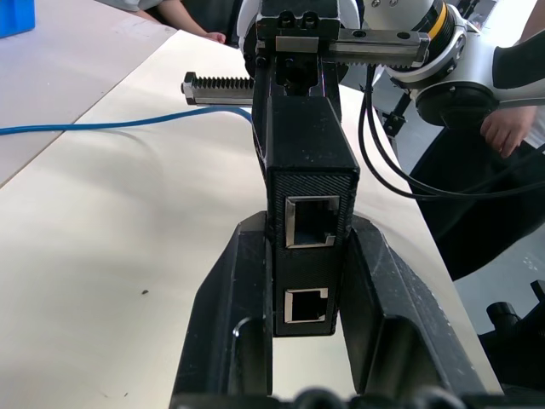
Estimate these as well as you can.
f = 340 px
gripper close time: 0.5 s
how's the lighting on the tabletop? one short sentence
the tabletop is brightly and fairly evenly lit.
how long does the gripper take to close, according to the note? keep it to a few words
0.5 s
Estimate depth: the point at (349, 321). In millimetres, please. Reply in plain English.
It's roughly 75 millimetres from the lens.
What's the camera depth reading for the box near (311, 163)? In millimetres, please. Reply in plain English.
Depth: 70 millimetres.
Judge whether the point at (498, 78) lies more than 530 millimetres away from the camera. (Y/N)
N
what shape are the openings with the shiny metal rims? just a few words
roughly square or rectangular
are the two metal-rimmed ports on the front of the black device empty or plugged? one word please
empty
